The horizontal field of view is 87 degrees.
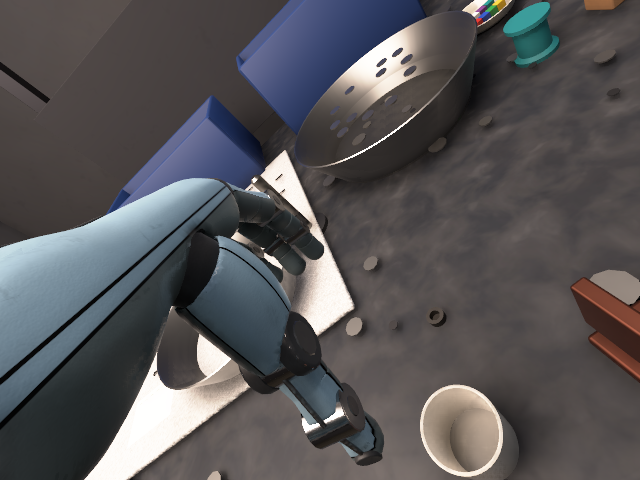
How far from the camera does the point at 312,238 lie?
0.24 metres

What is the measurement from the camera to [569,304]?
298 mm

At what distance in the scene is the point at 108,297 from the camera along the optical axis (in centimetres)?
6.4

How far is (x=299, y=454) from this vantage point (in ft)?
1.26

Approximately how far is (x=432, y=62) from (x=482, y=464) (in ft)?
2.25

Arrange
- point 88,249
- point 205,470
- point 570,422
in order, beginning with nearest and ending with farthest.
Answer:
point 88,249 < point 570,422 < point 205,470

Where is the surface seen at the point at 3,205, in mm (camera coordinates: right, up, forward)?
(-1904, 208, 2028)

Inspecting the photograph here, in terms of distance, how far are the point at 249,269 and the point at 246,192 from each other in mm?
73

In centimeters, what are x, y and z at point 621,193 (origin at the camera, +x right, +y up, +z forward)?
(29.0, 4.5, 32.4)

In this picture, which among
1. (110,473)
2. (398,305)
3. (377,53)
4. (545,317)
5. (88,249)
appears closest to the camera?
(88,249)

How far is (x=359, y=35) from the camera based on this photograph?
86.9 centimetres

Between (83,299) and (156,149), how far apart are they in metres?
1.44

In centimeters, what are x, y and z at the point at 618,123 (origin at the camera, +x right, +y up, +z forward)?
(32.6, 12.7, 36.8)

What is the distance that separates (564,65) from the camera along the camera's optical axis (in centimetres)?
47.1

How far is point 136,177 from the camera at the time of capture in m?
1.18

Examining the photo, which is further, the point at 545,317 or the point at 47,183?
the point at 47,183

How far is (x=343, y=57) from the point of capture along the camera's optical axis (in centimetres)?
88.8

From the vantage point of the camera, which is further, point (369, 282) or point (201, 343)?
point (201, 343)

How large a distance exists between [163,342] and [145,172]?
76.7 cm

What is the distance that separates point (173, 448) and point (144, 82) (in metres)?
1.17

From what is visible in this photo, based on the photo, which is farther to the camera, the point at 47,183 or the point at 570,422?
the point at 47,183

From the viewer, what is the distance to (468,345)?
0.33 metres

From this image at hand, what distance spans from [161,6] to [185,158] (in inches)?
23.04
